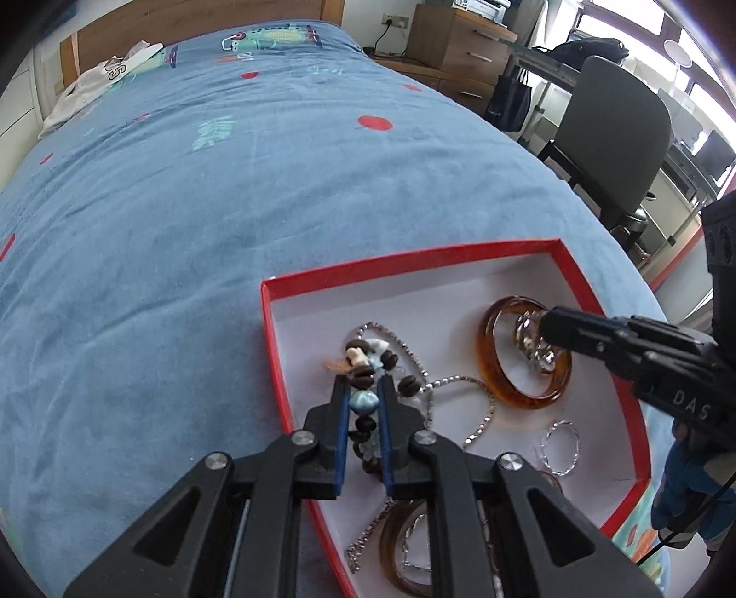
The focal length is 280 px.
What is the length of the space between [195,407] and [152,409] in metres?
0.03

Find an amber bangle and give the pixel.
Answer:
(506,390)

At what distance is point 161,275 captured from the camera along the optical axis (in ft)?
0.48

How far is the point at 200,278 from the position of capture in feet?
0.49

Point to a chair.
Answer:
[612, 123]

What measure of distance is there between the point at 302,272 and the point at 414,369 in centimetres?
7.6

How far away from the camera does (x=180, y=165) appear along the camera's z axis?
0.21m

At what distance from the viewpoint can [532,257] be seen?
0.18m

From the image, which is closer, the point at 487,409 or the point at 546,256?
the point at 487,409

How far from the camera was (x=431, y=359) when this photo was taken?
0.495 ft

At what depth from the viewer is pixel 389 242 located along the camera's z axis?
0.19m

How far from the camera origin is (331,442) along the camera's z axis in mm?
75

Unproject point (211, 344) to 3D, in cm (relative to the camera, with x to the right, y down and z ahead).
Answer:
(-8.0, 1.8, 13.2)

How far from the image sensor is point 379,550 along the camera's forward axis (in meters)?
0.10

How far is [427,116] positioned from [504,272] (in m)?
0.32

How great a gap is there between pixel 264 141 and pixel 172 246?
0.521 feet

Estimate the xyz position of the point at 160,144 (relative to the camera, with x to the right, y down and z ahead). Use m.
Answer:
(-0.248, -0.201, 0.232)

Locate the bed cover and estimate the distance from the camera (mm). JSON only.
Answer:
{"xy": [184, 207], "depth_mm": 178}

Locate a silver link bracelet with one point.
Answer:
(534, 342)

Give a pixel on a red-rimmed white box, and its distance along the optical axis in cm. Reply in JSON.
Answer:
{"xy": [414, 267], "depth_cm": 14.8}

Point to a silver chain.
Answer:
(441, 382)

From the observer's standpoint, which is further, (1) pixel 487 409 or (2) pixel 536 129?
(2) pixel 536 129

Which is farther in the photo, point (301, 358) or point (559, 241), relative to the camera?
point (559, 241)
